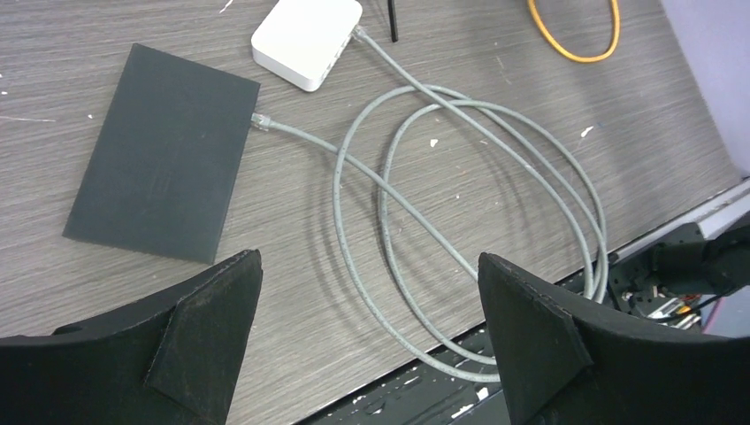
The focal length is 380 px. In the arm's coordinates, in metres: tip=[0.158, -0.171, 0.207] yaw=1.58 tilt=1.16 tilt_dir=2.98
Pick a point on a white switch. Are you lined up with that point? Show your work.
White switch: at (305, 40)
Going straight down, the gripper lands at: (288, 289)
Error right in the picture ≈ -0.004 m
Error up in the picture ≈ 0.221 m
Picture right, in the arm's axes = (cos(yaw), sin(yaw)) = (cos(1.58), sin(1.58)) = (-0.009, 1.000)
Picture up, in the arm's axes = (-sin(yaw), cos(yaw)) = (-1.000, -0.009)
Move = error right * picture right + error up * picture up = -0.004 * (-0.009, 1.000) + 0.221 * (-1.000, -0.009) = (-0.221, -0.006) m
New position = tip + move = (0.158, -0.171) + (-0.221, -0.006) = (-0.063, -0.177) m
Length of the move = sqrt((-0.221)^2 + (-0.006)^2) = 0.221 m
Lined up (within 0.02 m)? 0.221 >= 0.02, so no
